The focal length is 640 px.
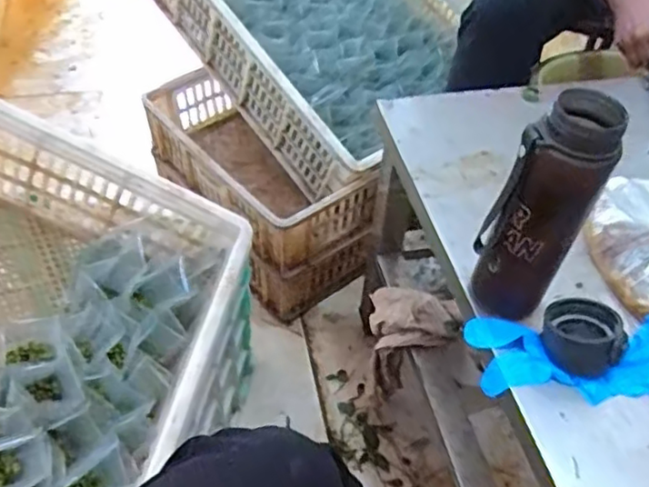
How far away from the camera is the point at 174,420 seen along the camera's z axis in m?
0.625

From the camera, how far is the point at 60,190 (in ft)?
2.651

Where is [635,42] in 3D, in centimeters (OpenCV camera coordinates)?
(46.9, -30.4, 96.2)

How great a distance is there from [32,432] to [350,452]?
0.479 meters

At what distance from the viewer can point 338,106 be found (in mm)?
1033

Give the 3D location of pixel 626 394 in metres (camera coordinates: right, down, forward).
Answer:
(0.244, 0.122, 0.515)

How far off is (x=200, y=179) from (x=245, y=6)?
0.973 ft

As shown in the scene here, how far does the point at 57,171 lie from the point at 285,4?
530mm

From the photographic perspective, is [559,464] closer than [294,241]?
Yes

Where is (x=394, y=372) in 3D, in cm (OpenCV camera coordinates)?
(9.8, 18.1, 89.2)

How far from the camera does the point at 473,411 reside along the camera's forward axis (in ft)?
3.294

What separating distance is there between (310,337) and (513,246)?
0.597 metres

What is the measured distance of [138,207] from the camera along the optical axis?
0.796 m

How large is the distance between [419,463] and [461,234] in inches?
17.48

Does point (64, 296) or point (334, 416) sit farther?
point (334, 416)

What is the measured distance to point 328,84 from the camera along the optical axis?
1039mm

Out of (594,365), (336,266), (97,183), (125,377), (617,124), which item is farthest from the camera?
(336,266)

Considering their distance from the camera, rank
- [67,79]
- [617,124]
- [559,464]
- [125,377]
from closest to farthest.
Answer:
[617,124], [559,464], [125,377], [67,79]

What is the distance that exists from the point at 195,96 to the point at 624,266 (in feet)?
2.736

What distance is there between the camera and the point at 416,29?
45.46 inches

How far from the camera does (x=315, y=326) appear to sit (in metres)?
1.096

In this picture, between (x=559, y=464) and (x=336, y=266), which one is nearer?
(x=559, y=464)

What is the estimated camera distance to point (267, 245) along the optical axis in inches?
38.51
